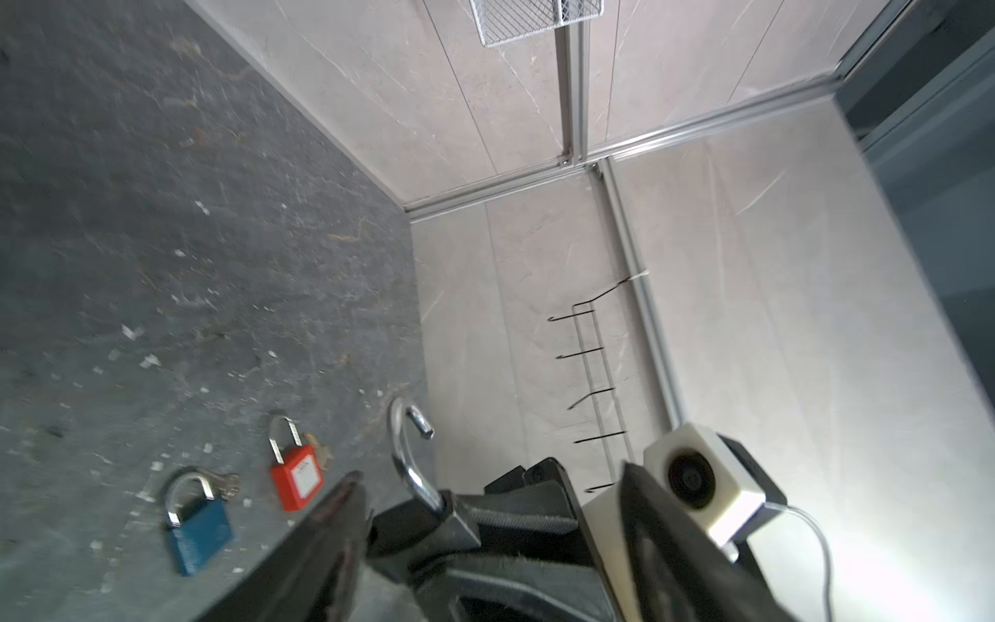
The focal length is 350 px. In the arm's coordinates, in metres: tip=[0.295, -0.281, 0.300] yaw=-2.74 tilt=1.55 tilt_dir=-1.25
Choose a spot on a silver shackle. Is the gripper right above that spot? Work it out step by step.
Silver shackle: pixel (420, 486)
Going straight down, the gripper lands at: (428, 509)
Gap right in the image ≈ -0.004 m
Gap up in the image ≈ 0.004 m
Image right, in the arm's axes = (cos(yaw), sin(yaw)) = (cos(-2.74), sin(-2.74)) = (-0.920, -0.391)
Image up, in the arm's axes = (-sin(yaw), cos(yaw)) = (0.391, -0.920)
Move = gap right × image right + gap up × image up = -0.004 × (-0.920, -0.391) + 0.004 × (0.391, -0.920) = (0.005, -0.002) m
New position = tip + move = (0.295, -0.281) + (0.005, -0.002) = (0.300, -0.283) m
Length of the move = √(0.005² + (-0.002)²) = 0.005 m
Lined up (within 0.02 m)? 0.005 < 0.02, so yes
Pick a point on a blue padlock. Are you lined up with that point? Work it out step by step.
Blue padlock: pixel (198, 534)
Going straight down, the gripper lands at: (428, 509)
Gap right in the image ≈ 0.114 m, ignoring height (the point only appears left of the landing spot because of the viewpoint)
Gap up in the image ≈ 0.084 m, ignoring height (the point only appears below the landing spot because of the viewpoint)
Image right, in the arm's axes = (cos(yaw), sin(yaw)) = (cos(-2.74), sin(-2.74)) = (-0.920, -0.391)
Image up, in the arm's axes = (-sin(yaw), cos(yaw)) = (0.391, -0.920)
Move = gap right × image right + gap up × image up = 0.114 × (-0.920, -0.391) + 0.084 × (0.391, -0.920) = (-0.072, -0.122) m
New position = tip + move = (0.295, -0.281) + (-0.072, -0.122) = (0.223, -0.403) m
Length of the move = √((-0.072)² + (-0.122)²) = 0.142 m
Lined up (within 0.02 m)? 0.142 ≥ 0.02, so no
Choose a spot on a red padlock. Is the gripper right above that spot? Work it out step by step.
Red padlock: pixel (298, 480)
Going straight down, the gripper lands at: (428, 509)
Gap right in the image ≈ 0.171 m, ignoring height (the point only appears left of the landing spot because of the viewpoint)
Gap up in the image ≈ 0.155 m
Image right, in the arm's axes = (cos(yaw), sin(yaw)) = (cos(-2.74), sin(-2.74)) = (-0.920, -0.391)
Image up, in the arm's axes = (-sin(yaw), cos(yaw)) = (0.391, -0.920)
Move = gap right × image right + gap up × image up = 0.171 × (-0.920, -0.391) + 0.155 × (0.391, -0.920) = (-0.097, -0.209) m
New position = tip + move = (0.295, -0.281) + (-0.097, -0.209) = (0.198, -0.490) m
Length of the move = √((-0.097)² + (-0.209)²) = 0.230 m
Lined up (within 0.02 m)? 0.230 ≥ 0.02, so no
